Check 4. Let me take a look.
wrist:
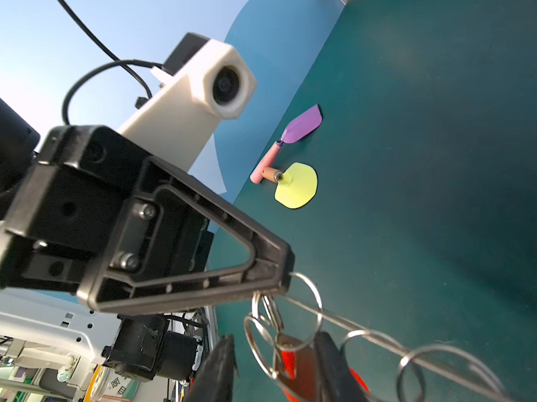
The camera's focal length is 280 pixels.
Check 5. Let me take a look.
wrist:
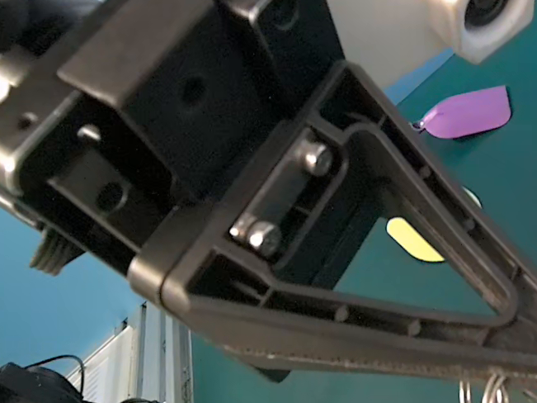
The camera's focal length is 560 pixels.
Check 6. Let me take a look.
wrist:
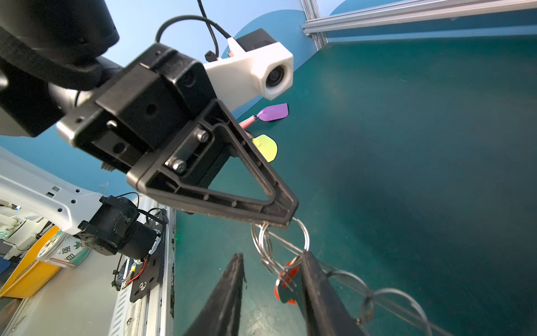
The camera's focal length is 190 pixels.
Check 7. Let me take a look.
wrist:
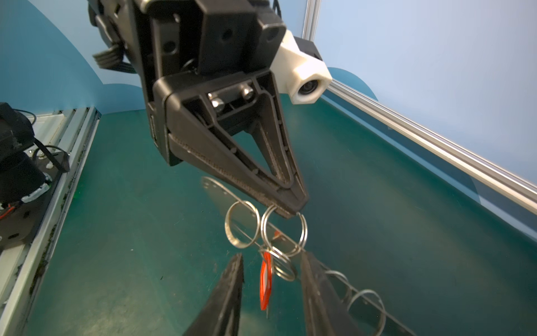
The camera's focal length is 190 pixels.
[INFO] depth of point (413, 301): 253 mm
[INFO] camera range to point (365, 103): 532 mm
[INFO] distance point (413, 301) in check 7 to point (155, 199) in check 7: 421 mm
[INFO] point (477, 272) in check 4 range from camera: 200 mm
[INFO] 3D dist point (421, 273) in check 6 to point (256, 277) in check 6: 202 mm
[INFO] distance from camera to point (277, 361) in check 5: 136 mm
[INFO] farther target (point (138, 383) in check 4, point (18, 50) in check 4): Point (138, 383) in check 4
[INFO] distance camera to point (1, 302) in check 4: 340 mm
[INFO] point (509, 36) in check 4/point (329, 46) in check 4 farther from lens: Point (329, 46) in check 4
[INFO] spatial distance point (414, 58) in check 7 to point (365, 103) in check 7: 140 mm
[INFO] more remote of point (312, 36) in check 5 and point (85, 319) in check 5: Point (85, 319) in check 5
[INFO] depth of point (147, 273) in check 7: 250 mm
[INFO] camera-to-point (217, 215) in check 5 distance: 134 mm
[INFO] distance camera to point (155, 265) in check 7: 259 mm
